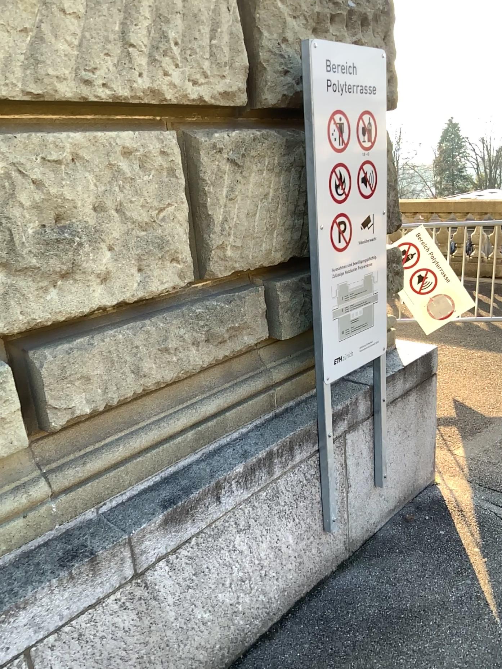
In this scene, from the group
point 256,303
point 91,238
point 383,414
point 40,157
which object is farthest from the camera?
point 383,414

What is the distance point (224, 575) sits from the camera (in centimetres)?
181

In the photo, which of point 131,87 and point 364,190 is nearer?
point 131,87

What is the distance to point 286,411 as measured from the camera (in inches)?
83.4

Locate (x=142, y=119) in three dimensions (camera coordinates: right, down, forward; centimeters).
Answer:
(-29, -58, 155)

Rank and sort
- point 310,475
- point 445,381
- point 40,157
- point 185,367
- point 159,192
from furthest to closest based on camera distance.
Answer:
point 445,381 > point 310,475 > point 185,367 > point 159,192 > point 40,157

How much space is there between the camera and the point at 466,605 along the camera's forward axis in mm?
2100

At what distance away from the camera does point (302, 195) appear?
205cm

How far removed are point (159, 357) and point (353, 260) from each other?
81 cm

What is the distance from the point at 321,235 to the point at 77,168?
83 cm

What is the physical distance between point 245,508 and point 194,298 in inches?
27.4

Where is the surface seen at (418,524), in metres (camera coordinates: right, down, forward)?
(0.75, 0.85, 2.56)

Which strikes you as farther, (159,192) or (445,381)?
(445,381)

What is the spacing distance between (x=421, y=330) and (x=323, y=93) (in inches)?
130

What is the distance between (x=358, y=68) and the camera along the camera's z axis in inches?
74.4

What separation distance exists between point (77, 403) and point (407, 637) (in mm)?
1390

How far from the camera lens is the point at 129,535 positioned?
151cm

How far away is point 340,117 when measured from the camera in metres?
1.88

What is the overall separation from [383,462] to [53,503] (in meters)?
1.44

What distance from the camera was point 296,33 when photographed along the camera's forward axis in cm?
192

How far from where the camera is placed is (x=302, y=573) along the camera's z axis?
2146 mm

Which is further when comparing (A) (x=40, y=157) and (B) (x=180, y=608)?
(B) (x=180, y=608)

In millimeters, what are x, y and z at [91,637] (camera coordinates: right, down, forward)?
(-404, 771, 1459)
